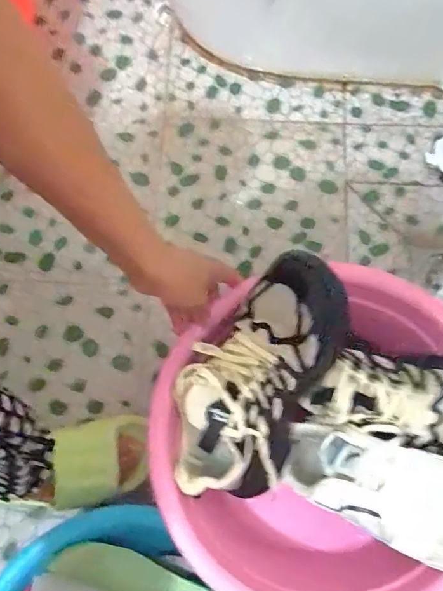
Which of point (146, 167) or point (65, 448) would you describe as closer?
point (65, 448)

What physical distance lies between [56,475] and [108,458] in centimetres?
6.4

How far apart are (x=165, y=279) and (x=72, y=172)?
0.124m

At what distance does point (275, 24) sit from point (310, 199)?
1.068ft

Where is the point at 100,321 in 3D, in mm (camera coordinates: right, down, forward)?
(-177, 44, 709)

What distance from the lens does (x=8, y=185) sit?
77.2 centimetres

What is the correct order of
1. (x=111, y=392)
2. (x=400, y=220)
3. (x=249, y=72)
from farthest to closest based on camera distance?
(x=249, y=72) > (x=400, y=220) > (x=111, y=392)

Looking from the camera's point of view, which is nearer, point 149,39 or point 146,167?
point 146,167

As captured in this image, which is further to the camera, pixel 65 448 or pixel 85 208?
pixel 65 448

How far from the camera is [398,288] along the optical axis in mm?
544

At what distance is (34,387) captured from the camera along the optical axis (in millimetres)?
671

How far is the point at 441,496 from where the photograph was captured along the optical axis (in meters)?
0.421

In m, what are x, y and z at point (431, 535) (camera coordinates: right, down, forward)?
(0.202, 0.231, 0.413)

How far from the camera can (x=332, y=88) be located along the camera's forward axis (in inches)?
33.10

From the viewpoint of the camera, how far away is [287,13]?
834mm

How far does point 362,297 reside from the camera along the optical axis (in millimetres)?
571

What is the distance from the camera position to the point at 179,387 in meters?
0.486

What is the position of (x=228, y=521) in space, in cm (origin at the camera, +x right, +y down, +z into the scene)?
(0.9, 28.2, 55.2)

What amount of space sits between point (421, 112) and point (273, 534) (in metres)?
0.723

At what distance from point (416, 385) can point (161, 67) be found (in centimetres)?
69.4

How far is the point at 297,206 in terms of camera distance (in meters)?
0.764

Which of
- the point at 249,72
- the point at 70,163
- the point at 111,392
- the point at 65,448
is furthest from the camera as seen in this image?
the point at 249,72

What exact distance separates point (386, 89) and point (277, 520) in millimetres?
727
